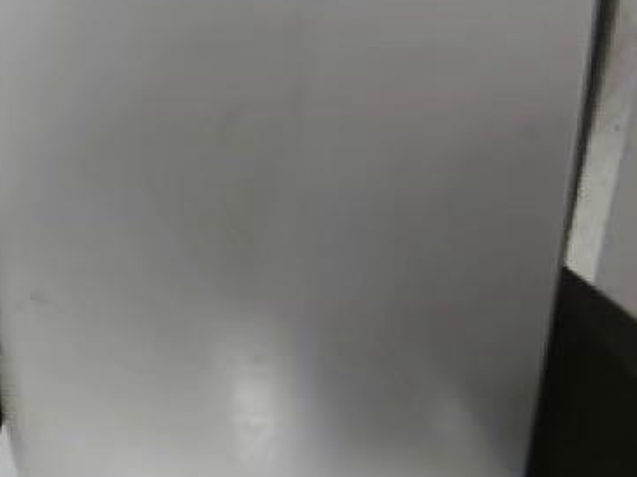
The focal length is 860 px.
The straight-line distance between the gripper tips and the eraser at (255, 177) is 35 millimeters.
